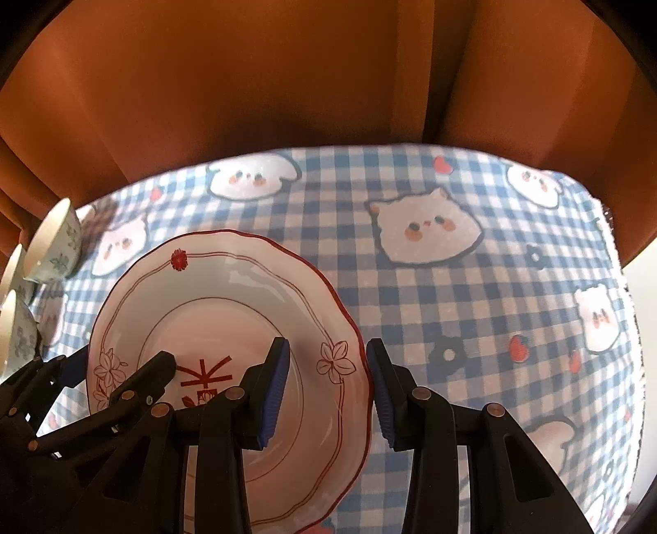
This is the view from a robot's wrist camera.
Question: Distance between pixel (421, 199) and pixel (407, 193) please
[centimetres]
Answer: 1.4

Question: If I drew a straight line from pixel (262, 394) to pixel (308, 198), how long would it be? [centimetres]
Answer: 18.7

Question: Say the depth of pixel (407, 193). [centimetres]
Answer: 22.1

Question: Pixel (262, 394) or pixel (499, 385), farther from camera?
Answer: pixel (499, 385)

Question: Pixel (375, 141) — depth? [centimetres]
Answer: 23.9

